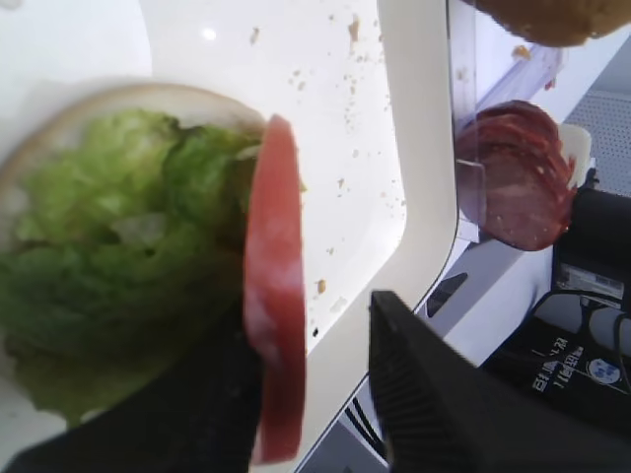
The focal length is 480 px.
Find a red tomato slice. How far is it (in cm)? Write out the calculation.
Location: (274, 285)
Edges: (244, 290), (303, 288)
Apparent size = √((303 − 244)² + (290 − 288)²) = 59 px
Real size ≈ 1.1 cm
Distance from the camera = focal length × real size / apparent size = 480 × 1.1 / 59 = 8.9 cm
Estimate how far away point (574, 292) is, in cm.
38.3
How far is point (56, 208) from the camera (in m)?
0.099
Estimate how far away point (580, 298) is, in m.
0.469
